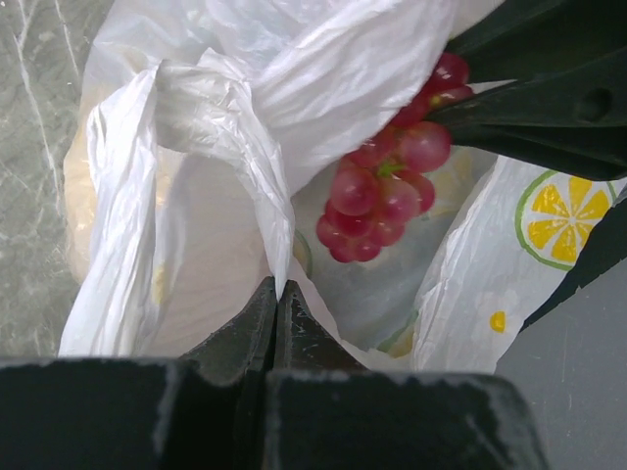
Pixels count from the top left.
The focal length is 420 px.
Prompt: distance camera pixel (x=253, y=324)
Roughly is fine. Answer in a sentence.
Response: Along the camera's viewing axis, pixel (x=253, y=324) is 10 centimeters out.

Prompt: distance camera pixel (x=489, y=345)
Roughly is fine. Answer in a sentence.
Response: Along the camera's viewing axis, pixel (x=489, y=345) is 22 centimeters out.

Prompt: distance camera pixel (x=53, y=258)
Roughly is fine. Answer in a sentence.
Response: Along the camera's viewing axis, pixel (x=53, y=258) is 26 centimeters out.

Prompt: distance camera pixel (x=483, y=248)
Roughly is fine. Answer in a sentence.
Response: Along the camera's viewing axis, pixel (x=483, y=248) is 23 centimeters out.

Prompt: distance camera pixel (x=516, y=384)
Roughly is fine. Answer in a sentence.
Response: Along the camera's viewing axis, pixel (x=516, y=384) is 34 centimeters out.

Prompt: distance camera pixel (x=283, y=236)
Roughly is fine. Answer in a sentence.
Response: Along the camera's viewing axis, pixel (x=283, y=236) is 12 centimeters out.

